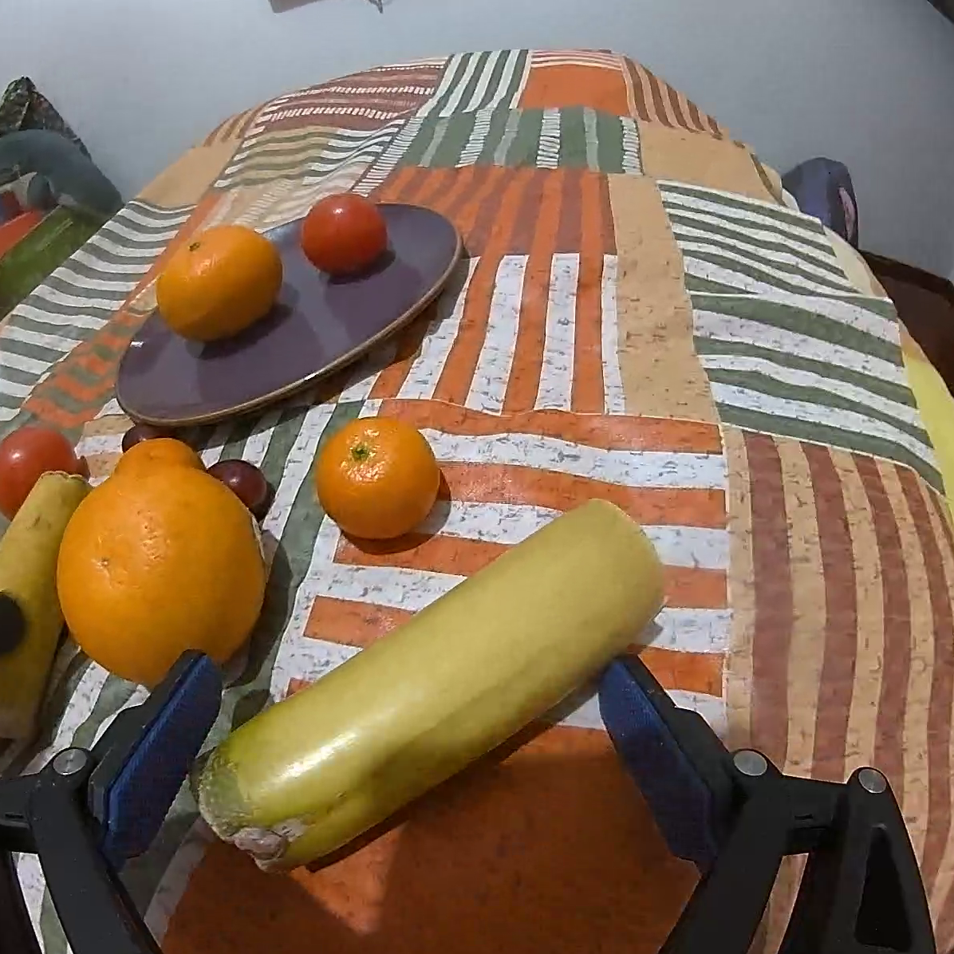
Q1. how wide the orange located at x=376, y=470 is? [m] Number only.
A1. 0.033

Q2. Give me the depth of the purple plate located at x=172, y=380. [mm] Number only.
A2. 223

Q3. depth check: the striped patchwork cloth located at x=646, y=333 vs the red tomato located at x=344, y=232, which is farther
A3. red tomato

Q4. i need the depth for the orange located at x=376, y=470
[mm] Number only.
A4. 127

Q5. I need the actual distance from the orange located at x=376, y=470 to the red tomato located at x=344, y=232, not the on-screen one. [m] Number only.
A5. 0.163

